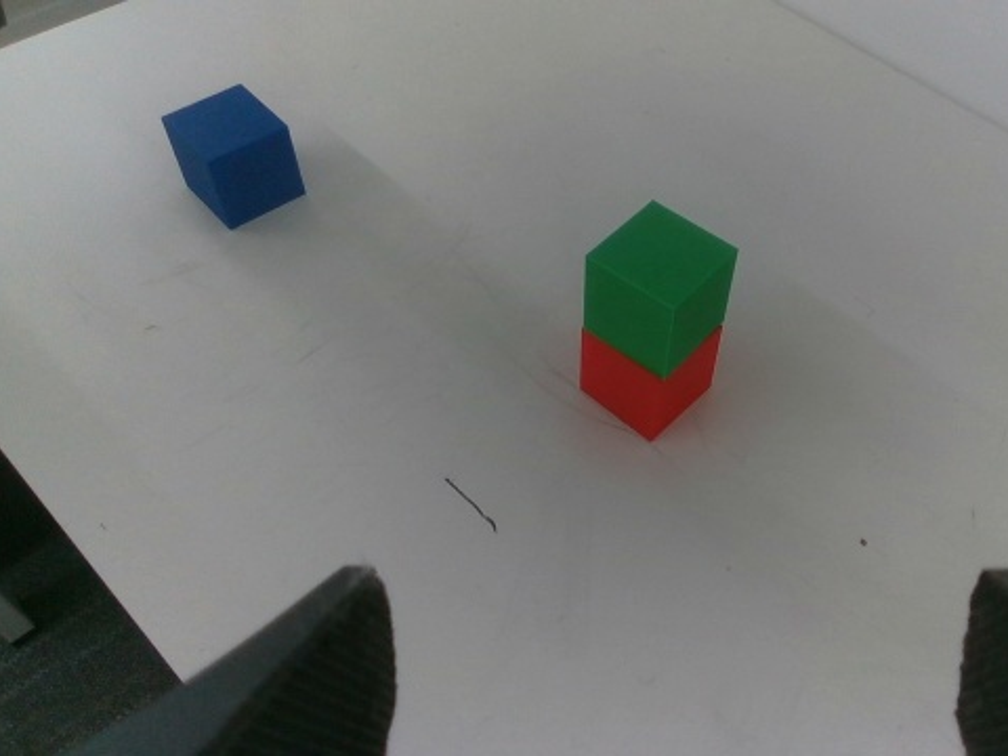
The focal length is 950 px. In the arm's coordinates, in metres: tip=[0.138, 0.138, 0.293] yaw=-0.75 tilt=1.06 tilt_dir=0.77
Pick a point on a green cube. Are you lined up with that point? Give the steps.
Green cube: at (658, 284)
Where the gripper would land if lowered straight down: below the picture
Offset right in the picture ≈ 0.017 m
Offset up in the picture ≈ 0.241 m
Picture right, in the arm's axes = (cos(yaw), sin(yaw)) = (cos(-0.75), sin(-0.75)) = (0.732, -0.682)
Picture up, in the arm's axes = (-sin(yaw), cos(yaw)) = (0.682, 0.732)
Move = offset right × picture right + offset up × picture up = 0.017 × (0.732, -0.682) + 0.241 × (0.682, 0.732) = (0.177, 0.165) m
Goal = tip + move = (0.138, 0.138) + (0.177, 0.165) = (0.315, 0.303) m
Distance to move = √(0.177² + 0.165²) = 0.242 m
Lined up (within 0.02 m)? 0.242 ≥ 0.02, so no
